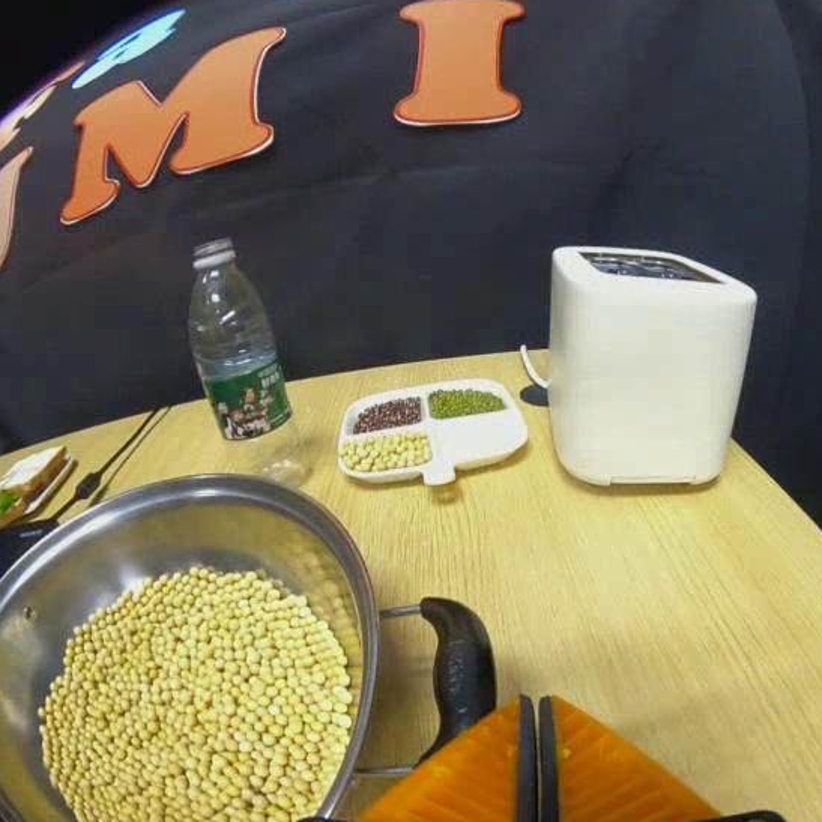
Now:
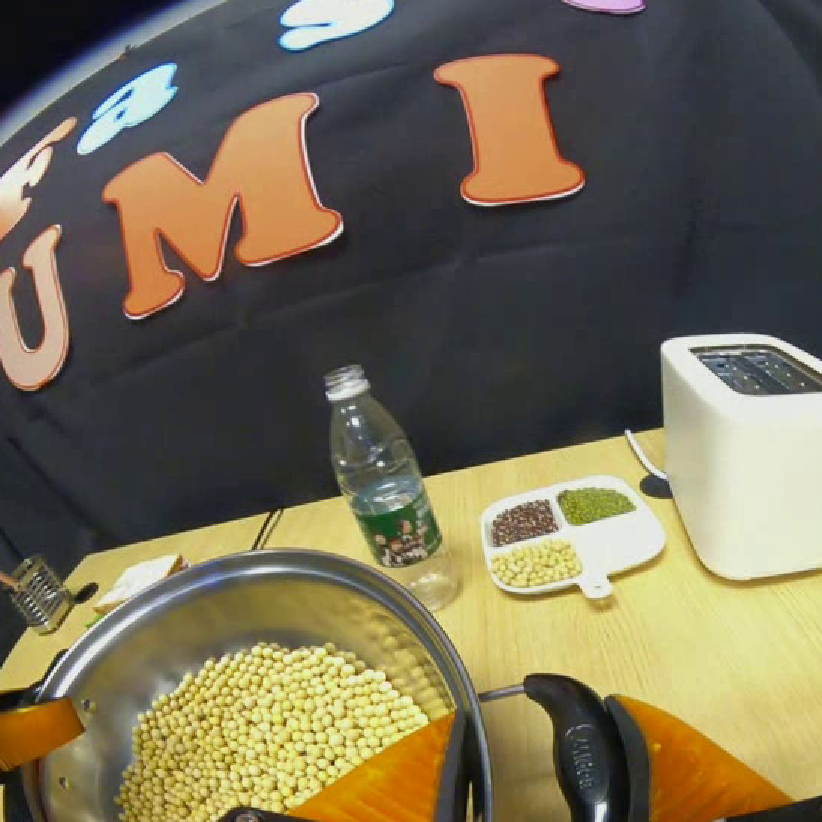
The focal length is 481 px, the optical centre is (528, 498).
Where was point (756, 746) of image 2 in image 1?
[584, 667]
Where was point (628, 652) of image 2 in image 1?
[461, 549]
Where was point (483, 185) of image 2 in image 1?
[416, 107]
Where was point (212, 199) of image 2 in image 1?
[164, 116]
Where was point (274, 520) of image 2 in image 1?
[156, 418]
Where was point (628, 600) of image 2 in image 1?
[474, 495]
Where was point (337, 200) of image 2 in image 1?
[275, 116]
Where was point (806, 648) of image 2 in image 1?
[665, 564]
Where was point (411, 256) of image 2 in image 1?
[333, 165]
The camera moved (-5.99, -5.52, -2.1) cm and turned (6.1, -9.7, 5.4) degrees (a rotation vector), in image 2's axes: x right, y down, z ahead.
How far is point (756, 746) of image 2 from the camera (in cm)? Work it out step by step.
Same point in image 1: (584, 667)
Lens distortion: too large to triangulate
Depth ~ 23.4 cm
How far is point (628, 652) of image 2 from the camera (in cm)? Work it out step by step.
Same point in image 1: (461, 549)
Lens distortion: too large to triangulate
Depth ~ 32.9 cm
